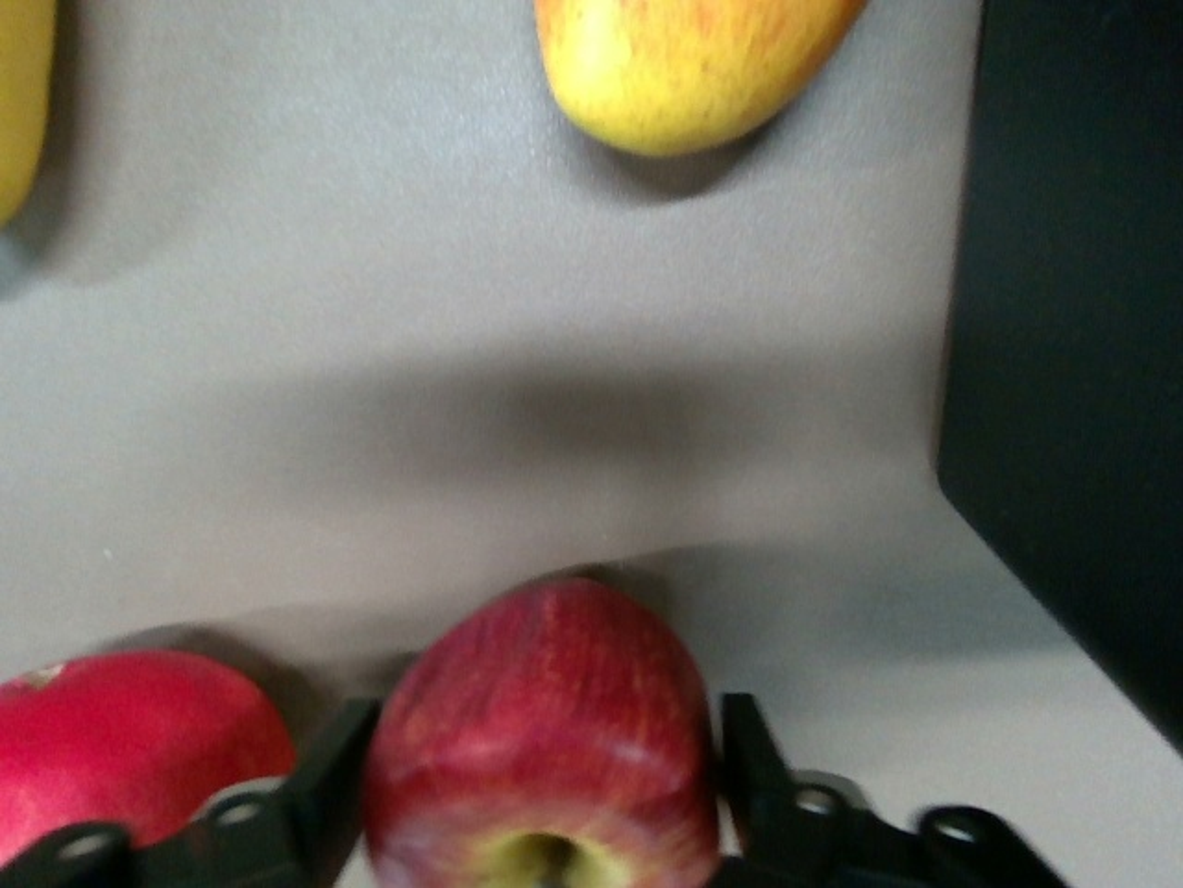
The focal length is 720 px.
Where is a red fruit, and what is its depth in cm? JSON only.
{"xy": [540, 750], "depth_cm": 10.8}
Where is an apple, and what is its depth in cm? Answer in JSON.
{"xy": [662, 78], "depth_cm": 10.3}
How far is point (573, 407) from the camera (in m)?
0.158
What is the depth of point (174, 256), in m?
0.148
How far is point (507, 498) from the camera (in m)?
0.164
